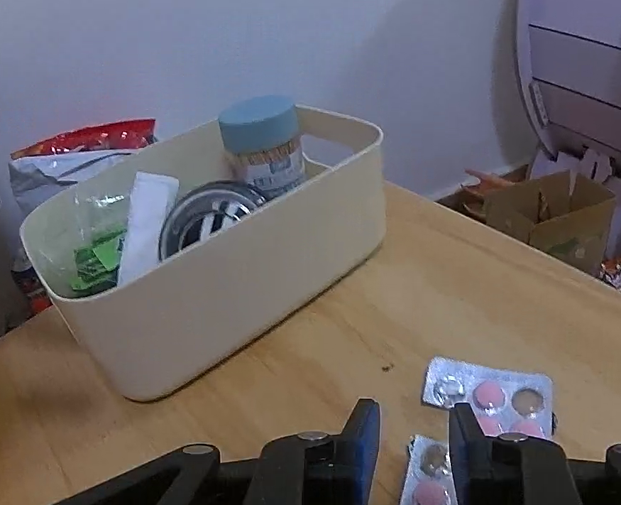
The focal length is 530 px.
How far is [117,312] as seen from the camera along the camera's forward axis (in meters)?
0.212

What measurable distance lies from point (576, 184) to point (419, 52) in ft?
1.302

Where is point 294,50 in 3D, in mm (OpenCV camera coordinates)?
(-37, -346, 871)

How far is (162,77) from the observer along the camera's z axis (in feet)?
2.600

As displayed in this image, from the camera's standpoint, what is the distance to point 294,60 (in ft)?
2.882

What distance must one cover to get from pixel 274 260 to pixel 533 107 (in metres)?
0.923

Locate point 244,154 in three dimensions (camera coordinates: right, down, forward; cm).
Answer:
(-4.2, -6.0, 32.3)

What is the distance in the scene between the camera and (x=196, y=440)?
0.741ft

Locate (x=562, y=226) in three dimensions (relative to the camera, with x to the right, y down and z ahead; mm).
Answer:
(399, -45, 781)

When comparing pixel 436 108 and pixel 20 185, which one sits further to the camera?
pixel 436 108

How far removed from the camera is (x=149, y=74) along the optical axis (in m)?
0.778

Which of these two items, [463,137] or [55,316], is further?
[463,137]

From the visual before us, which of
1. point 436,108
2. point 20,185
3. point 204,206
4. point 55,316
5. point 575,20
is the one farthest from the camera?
point 436,108

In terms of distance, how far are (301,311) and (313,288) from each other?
0.014 metres

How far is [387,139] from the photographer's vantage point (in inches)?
41.28

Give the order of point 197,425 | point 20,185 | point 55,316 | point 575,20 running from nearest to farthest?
point 197,425 → point 55,316 → point 20,185 → point 575,20

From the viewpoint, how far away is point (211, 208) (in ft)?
0.856

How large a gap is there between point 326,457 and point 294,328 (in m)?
0.172

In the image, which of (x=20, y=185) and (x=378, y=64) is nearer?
(x=20, y=185)

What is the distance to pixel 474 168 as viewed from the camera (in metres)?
1.195

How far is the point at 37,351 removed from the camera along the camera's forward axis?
300mm

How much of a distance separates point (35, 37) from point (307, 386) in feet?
2.297

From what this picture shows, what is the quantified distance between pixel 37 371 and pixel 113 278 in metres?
0.078
